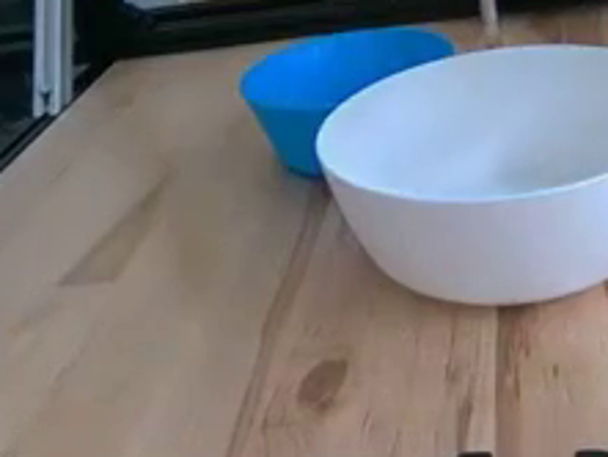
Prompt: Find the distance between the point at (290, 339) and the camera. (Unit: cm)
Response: 36.7 cm

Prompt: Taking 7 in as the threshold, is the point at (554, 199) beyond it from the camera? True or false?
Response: true

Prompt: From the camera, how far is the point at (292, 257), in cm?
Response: 42.7 cm

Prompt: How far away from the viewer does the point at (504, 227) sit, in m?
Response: 0.307 m

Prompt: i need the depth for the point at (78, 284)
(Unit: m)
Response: 0.449 m

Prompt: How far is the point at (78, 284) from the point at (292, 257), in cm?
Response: 10.5 cm

